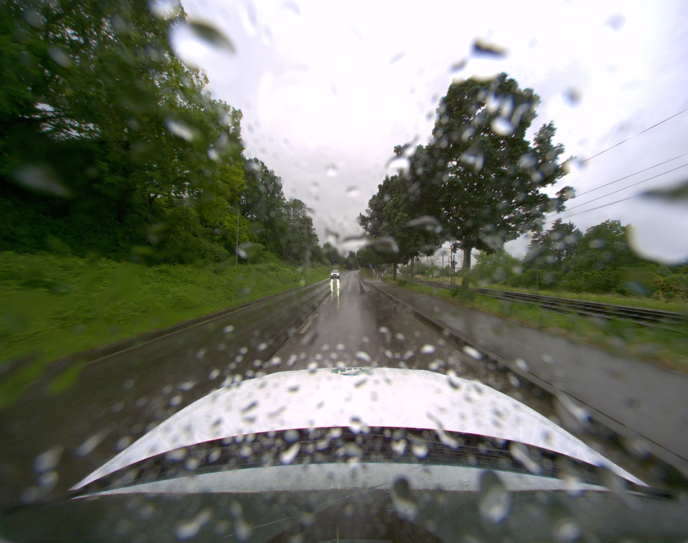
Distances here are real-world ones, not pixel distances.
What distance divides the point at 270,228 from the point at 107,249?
2601 cm

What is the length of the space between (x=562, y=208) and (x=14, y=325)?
1579 cm

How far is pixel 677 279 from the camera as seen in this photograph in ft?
80.2

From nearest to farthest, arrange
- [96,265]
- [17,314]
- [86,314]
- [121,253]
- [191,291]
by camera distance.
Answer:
[17,314] → [86,314] → [96,265] → [191,291] → [121,253]

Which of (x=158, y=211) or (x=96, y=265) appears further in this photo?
(x=158, y=211)

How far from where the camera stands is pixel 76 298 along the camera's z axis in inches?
247

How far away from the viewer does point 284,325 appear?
767 centimetres

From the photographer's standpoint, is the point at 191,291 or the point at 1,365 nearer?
the point at 1,365

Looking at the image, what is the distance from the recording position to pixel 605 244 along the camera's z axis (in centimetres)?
5162

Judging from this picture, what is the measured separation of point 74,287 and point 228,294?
644 cm

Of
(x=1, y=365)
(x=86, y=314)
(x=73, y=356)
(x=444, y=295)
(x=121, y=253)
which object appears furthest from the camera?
(x=121, y=253)

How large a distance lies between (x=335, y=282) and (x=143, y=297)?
44.9 metres

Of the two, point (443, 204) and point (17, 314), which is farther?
point (443, 204)

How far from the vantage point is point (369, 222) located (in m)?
32.3

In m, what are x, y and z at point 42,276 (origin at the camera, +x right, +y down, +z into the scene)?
(-7.23, 0.16, 6.07)

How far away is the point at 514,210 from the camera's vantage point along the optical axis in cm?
1090

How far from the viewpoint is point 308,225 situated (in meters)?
57.8

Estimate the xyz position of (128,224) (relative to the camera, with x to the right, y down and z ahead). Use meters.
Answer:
(-12.67, -2.56, 14.83)

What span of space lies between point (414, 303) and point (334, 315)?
390cm

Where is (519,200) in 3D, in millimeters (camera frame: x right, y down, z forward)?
(6645, -2670, 10055)

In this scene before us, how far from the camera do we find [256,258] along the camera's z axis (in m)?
33.4

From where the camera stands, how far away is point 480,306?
29.4ft

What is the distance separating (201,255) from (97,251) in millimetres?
8726
